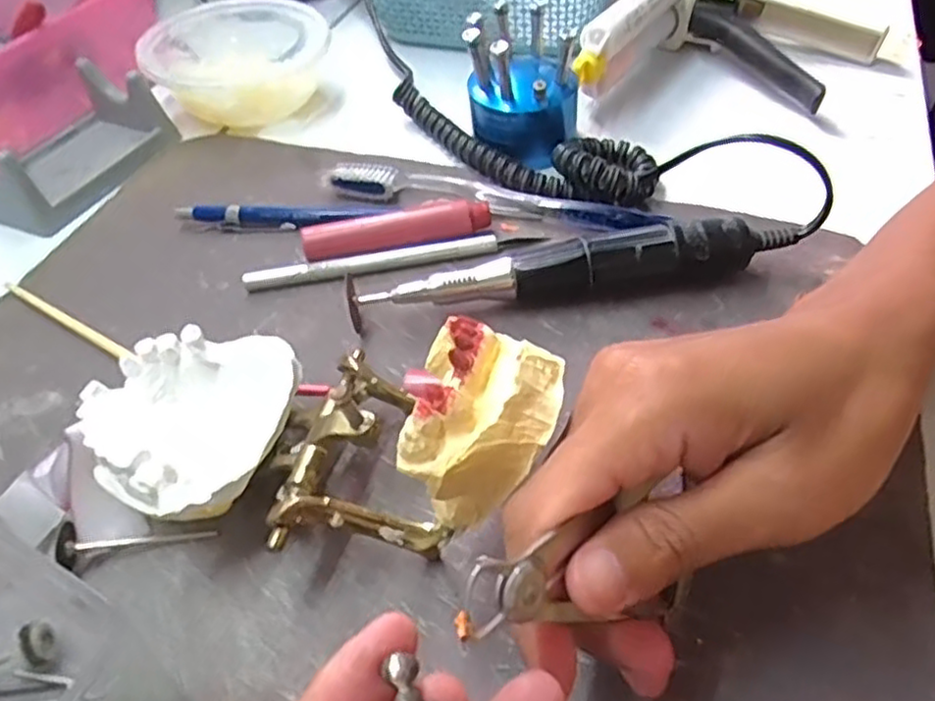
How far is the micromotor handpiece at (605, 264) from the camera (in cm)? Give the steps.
Edge pixels: (349, 298), (802, 233)
Real size ≈ 19.9 cm
Size in pixels = √((802 − 349)² + (298 − 233)²) = 458 px
Focal length ≈ 710 px
Distance = focal length × real size ÷ size in pixels = 710 × 19.9 ÷ 458 = 30.8 cm
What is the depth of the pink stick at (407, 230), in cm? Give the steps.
Edge pixels: (301, 244), (490, 212)
Real size ≈ 9.0 cm
Size in pixels = √((490 − 301)² + (244 − 212)²) = 192 px
Distance = focal length × real size ÷ size in pixels = 710 × 9.0 ÷ 192 = 33.3 cm
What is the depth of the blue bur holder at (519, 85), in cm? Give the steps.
Edge pixels: (535, 2), (542, 169)
Real size ≈ 8.8 cm
Size in pixels = √((542 − 535)² + (169 − 2)²) = 167 px
Distance = focal length × real size ÷ size in pixels = 710 × 8.8 ÷ 167 = 37.4 cm
